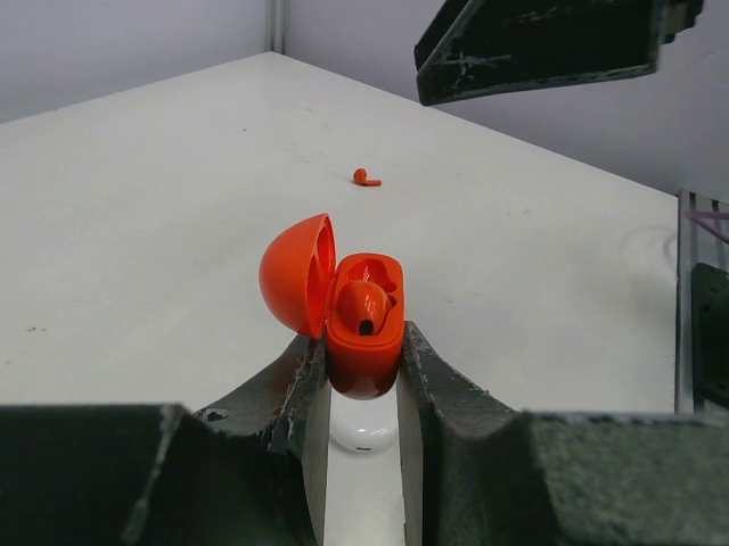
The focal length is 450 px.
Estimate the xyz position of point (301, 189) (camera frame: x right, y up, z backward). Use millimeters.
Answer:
(-68, 94, -475)

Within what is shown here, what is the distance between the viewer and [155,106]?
0.57 m

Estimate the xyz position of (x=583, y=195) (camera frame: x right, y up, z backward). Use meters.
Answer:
(0.280, 0.106, -0.568)

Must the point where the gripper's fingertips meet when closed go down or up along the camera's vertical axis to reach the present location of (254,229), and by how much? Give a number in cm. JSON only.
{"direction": "up", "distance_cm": 6.3}

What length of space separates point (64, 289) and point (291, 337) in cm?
17.2

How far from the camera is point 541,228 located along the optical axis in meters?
0.49

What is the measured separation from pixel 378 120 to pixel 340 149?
0.12m

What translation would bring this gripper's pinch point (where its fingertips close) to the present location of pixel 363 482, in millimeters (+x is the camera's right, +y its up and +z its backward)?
(-1, -101, -108)

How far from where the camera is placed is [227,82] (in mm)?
663

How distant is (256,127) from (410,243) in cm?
27.6

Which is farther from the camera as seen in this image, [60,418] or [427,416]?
[427,416]

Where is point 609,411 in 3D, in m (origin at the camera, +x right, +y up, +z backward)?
(0.178, -0.097, -0.322)

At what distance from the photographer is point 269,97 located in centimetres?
64.4

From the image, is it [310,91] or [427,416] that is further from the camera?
[310,91]

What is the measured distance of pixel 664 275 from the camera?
1.513 feet

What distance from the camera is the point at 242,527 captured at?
0.06m

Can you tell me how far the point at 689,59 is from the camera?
558mm

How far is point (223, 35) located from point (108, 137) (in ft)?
1.08

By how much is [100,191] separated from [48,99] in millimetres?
219

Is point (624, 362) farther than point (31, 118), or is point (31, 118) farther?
point (31, 118)

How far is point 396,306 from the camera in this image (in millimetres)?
123

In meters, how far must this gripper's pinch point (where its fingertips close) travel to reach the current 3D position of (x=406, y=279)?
0.25

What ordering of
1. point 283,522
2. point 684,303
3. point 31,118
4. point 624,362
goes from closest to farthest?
point 283,522 < point 624,362 < point 684,303 < point 31,118

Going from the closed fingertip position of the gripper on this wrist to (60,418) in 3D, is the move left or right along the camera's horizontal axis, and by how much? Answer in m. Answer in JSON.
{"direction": "left", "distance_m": 0.023}

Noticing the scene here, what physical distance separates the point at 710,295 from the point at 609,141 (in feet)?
0.99

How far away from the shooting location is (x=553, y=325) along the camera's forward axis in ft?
1.25

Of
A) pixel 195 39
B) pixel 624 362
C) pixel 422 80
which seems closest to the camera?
pixel 422 80
